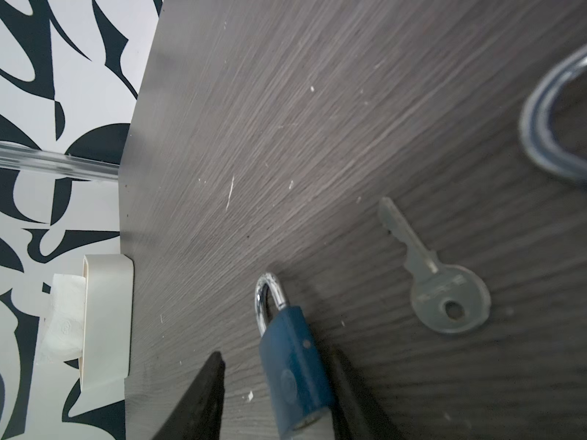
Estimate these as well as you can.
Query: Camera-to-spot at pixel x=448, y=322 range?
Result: 7.2 cm
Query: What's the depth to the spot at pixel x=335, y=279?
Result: 10.1 cm
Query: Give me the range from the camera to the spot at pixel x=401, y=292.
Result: 8.2 cm
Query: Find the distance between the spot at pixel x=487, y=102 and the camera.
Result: 7.0 cm
